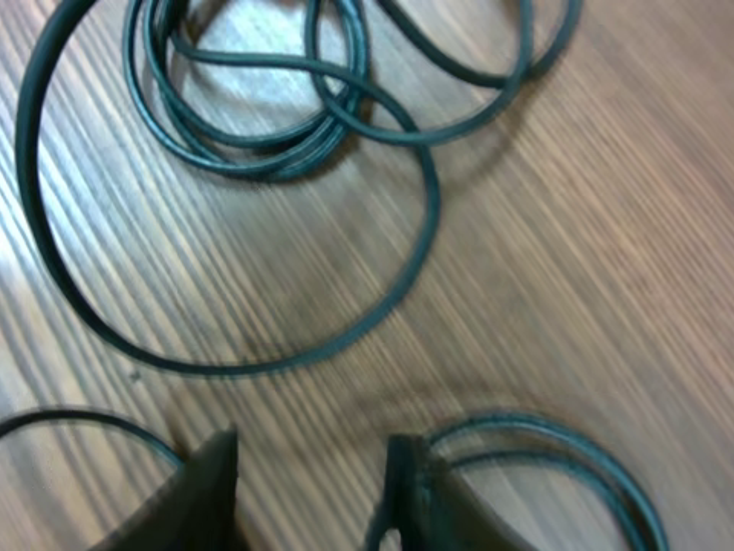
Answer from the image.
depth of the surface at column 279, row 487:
0.209 m
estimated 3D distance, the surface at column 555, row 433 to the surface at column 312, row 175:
0.146 m
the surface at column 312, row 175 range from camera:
0.217 m
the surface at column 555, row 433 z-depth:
0.205 m
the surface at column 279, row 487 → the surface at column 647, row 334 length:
0.163 m
